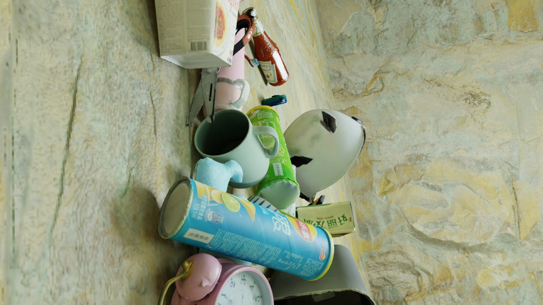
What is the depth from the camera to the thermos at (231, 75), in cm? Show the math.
Edge pixels: (242, 28), (239, 110)
Actual span across the line of sight ≈ 13.2 cm
Span in pixels = √((242 − 239)² + (110 − 28)²) = 82 px
Focal length ≈ 390 px
Depth = focal length × actual span ÷ span in pixels = 390 × 13.2 ÷ 82 = 62.8 cm
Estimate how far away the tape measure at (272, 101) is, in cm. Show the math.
Edge pixels: (261, 104), (286, 97)
Actual span across the line of sight ≈ 6.2 cm
Span in pixels = √((286 − 261)² + (104 − 97)²) = 26 px
Depth = focal length × actual span ÷ span in pixels = 390 × 6.2 ÷ 26 = 93.0 cm
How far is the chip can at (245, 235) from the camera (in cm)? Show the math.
Edge pixels: (162, 203), (330, 266)
Actual span across the line of sight ≈ 21.4 cm
Span in pixels = √((330 − 162)² + (266 − 203)²) = 179 px
Depth = focal length × actual span ÷ span in pixels = 390 × 21.4 ÷ 179 = 46.6 cm
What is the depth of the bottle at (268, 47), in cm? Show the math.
Edge pixels: (243, 10), (283, 84)
Actual span across the line of sight ≈ 20.4 cm
Span in pixels = √((283 − 243)² + (84 − 10)²) = 84 px
Depth = focal length × actual span ÷ span in pixels = 390 × 20.4 ÷ 84 = 94.7 cm
